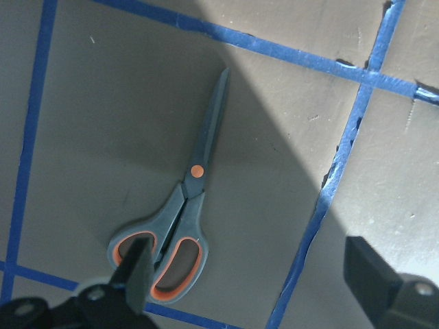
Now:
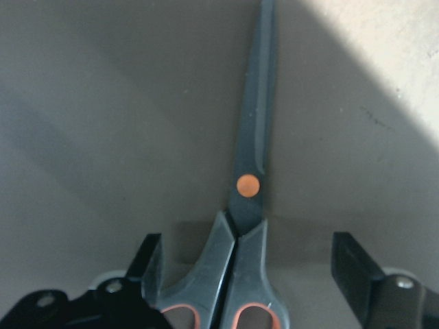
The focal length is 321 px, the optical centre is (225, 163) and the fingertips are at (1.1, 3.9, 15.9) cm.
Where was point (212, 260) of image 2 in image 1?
[170, 209]
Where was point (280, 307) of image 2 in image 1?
[204, 241]
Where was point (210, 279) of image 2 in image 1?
[167, 219]
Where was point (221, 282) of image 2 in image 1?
[173, 222]
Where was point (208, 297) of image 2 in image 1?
[164, 229]
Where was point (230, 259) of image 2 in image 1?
[180, 210]
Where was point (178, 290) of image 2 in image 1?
[147, 222]
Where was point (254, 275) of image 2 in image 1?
[192, 222]
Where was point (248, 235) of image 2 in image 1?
[192, 199]
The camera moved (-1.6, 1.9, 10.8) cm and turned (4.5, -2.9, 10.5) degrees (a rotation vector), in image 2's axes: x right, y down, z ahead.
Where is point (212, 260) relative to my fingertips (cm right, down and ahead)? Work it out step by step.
In image 1: (170, 209)
Lens distortion: small, but the parallax is too slight for a reliable depth
Estimated depth ≈ 14.8 cm
Right of the camera = (x − centre x) × depth / focal length = (212 − 225) × 14.8 / 321 = -0.6 cm
Down from the camera = (y − centre y) × depth / focal length = (260 − 163) × 14.8 / 321 = 4.5 cm
From the fingertips = (right, down, depth) − fingertips = (-0.6, 4.5, 14.8) − (1.1, 3.9, 15.9) = (-1.7, 0.6, -1.1) cm
If I closed now, would that point be between the fingertips? yes
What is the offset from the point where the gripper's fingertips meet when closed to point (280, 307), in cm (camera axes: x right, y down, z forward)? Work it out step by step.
In image 1: (204, 241)
Lens distortion: small
Corrected for the turn = (204, 241) rotated by (-4.5, 2.9, -10.5) degrees = (237, 269)
Parallax in x = 237 − 280 = -43 px
Pixels from centre = 237 − 225 = 12 px
Depth = (focal length × move right − pixels from centre × move ahead) / parallax = (321 × (-1.6) − 12 × 10.8) / (-43) = (-513.6 − 129.6) / (-43) = -643.2 / (-43) = 15.0 cm
Right of the camera = (x − centre x) × depth / focal length = (280 − 225) × 15.0 / 321 = 2.6 cm
Down from the camera = (y − centre y) × depth / focal length = (307 − 163) × 15.0 / 321 = 6.7 cm
From the fingertips = (right, down, depth) − fingertips = (2.6, 6.7, 15.0) − (1.1, 3.9, 15.9) = (1.5, 2.8, -0.9) cm
If I closed now, would that point be between the fingertips? no
